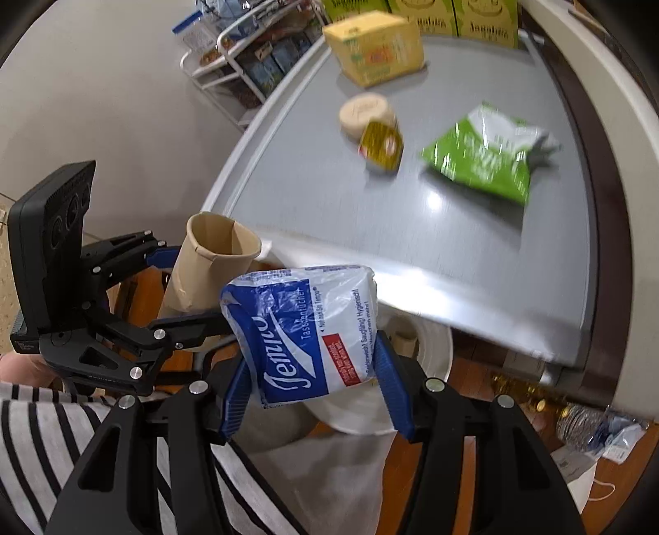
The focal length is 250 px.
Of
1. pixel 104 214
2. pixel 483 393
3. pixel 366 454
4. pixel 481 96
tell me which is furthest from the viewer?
pixel 483 393

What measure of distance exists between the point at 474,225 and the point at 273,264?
16.8 cm

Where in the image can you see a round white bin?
(428, 367)

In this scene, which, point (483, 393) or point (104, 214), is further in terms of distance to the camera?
point (483, 393)

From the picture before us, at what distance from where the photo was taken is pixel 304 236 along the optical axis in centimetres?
21.7

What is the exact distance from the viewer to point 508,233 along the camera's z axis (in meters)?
0.148

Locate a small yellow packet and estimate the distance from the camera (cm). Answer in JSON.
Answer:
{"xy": [380, 144], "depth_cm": 18.7}

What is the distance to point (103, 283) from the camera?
0.452 ft

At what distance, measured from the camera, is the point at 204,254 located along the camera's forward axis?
0.119 m

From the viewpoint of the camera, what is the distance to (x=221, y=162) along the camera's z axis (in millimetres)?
746

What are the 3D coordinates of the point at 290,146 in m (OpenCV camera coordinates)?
(-0.031, -0.148, 0.258)

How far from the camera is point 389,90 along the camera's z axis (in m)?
0.227

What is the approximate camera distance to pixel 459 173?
0.523 ft

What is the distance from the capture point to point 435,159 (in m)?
0.170

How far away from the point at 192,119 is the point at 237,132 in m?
0.185

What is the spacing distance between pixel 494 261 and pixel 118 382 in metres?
0.242

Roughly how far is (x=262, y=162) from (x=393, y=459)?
3.257 ft

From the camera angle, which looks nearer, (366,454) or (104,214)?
(366,454)

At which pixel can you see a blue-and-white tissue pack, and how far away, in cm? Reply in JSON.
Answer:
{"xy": [304, 333], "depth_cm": 10.0}

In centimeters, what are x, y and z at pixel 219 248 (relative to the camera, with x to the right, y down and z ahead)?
(-7.0, -2.0, 17.1)
